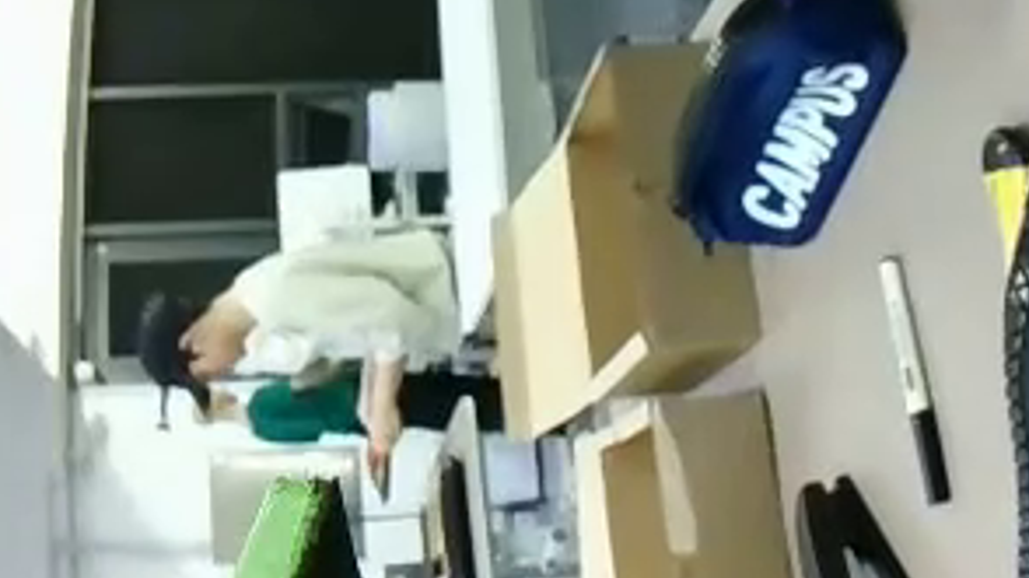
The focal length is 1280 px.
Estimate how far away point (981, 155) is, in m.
0.570
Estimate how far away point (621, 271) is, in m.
1.088
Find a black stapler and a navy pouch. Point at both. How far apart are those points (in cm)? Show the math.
Black stapler: at (848, 565), depth ~ 69.5 cm
Navy pouch: at (810, 54), depth ~ 66.9 cm
Offset in the image plane ~ 28.7 cm
Depth offset = 69.5 - 66.9 = 2.6 cm
Total distance = sqrt(offset in the image plane**2 + depth offset**2) = sqrt(28.7**2 + 2.6**2) = 28.8 cm
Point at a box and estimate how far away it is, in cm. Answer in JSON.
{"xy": [684, 548], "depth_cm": 84.1}
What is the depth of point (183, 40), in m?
6.444
